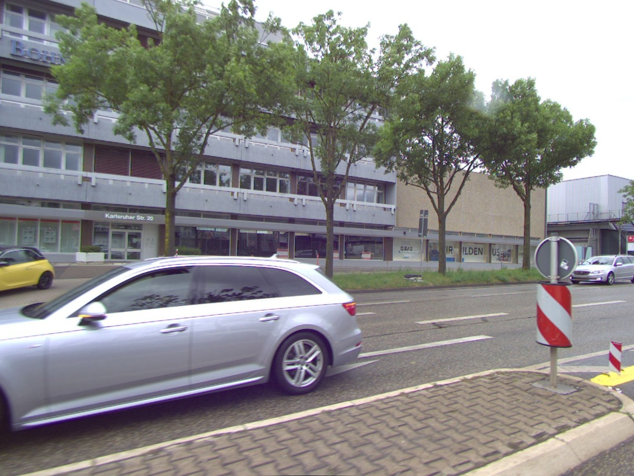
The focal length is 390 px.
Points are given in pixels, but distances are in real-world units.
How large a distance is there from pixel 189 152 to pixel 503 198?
41679mm

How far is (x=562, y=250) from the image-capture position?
52.3 metres

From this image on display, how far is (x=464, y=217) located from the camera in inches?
1697

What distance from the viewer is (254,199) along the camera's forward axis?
29803mm

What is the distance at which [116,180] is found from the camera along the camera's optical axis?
26.3 meters

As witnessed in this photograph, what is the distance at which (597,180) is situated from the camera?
2078 inches

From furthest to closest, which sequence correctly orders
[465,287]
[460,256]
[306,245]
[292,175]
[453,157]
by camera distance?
[306,245] > [460,256] > [292,175] > [453,157] > [465,287]

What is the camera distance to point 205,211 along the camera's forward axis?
1155 inches

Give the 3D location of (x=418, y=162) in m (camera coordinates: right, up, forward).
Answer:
(5.52, 3.95, 21.40)

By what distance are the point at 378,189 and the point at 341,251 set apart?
7131 millimetres

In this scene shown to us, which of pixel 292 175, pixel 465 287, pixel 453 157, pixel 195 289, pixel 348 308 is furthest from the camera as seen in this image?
pixel 292 175

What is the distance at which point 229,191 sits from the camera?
30.2 m

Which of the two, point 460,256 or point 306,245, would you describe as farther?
point 306,245

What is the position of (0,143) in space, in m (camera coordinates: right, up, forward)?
(-19.36, 5.52, 23.61)

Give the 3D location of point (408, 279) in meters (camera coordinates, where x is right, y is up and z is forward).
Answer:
(4.26, -1.83, 18.11)

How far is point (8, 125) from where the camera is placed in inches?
918

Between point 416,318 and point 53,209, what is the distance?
75.6 ft

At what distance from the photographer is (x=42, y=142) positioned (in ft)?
79.7

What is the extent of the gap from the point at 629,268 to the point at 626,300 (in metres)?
12.3

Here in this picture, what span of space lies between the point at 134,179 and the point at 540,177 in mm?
26411

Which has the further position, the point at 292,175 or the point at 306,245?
the point at 306,245

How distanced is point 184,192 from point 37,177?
851 centimetres

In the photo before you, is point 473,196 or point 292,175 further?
point 473,196
